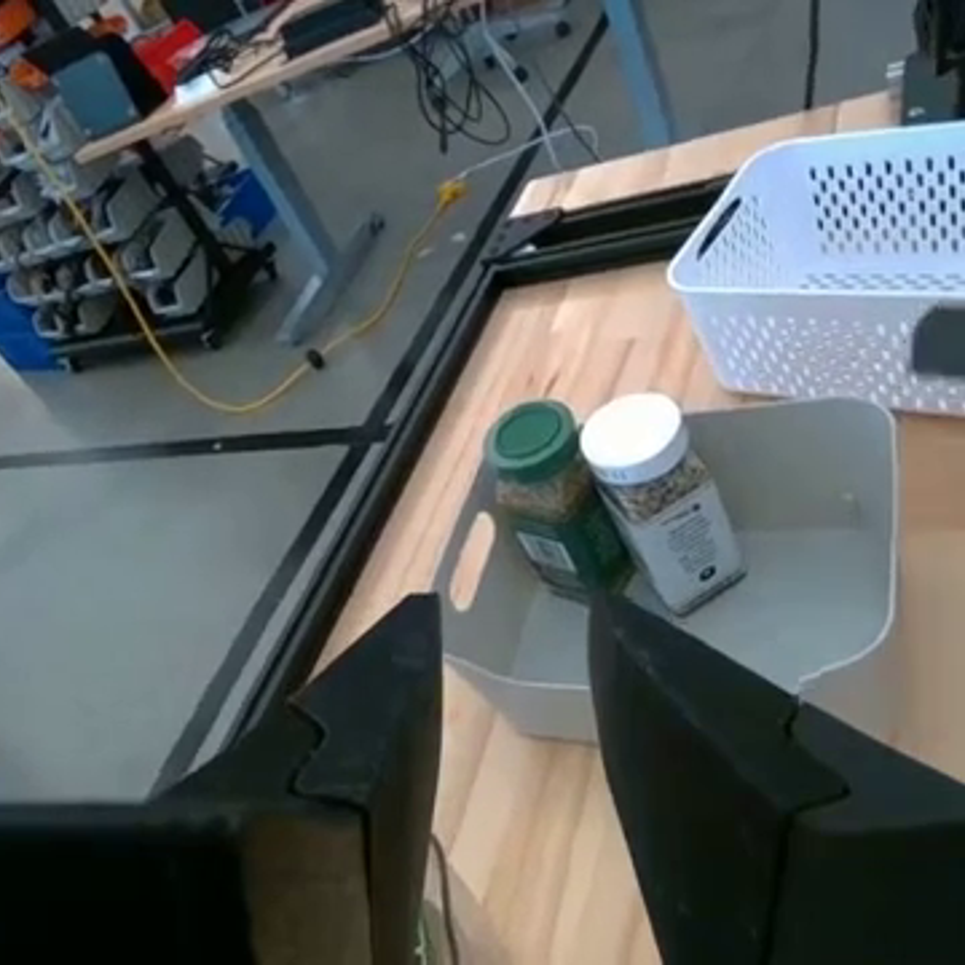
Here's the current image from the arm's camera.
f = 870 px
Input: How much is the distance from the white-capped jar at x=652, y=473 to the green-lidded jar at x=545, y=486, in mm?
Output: 53 millimetres.
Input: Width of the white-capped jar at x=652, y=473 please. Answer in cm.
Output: 4.5 centimetres.
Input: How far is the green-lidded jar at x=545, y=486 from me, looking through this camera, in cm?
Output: 39.7 centimetres.
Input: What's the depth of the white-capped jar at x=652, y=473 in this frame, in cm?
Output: 36.5 centimetres.
